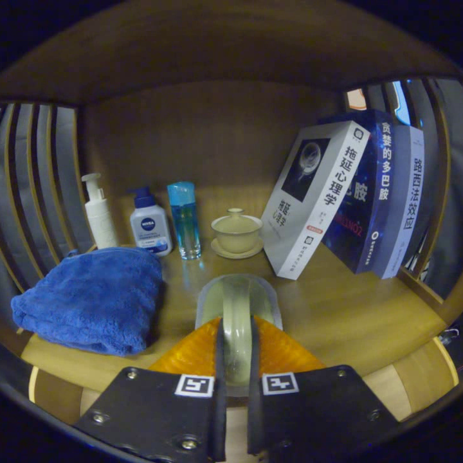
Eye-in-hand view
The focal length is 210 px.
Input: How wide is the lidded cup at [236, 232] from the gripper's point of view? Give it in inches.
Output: Probably around 2.8 inches.
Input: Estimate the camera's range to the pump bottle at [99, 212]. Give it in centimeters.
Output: The depth is 30.2 centimeters.
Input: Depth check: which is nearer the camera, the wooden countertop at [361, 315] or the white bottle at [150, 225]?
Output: The wooden countertop is closest.
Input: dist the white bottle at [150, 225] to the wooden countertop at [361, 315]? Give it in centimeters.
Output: Somewhere around 34.4 centimeters.
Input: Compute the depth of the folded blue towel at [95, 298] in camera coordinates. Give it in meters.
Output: Looks like 0.167 meters.
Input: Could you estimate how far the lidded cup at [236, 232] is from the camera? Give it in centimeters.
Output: 30.9 centimeters or so.
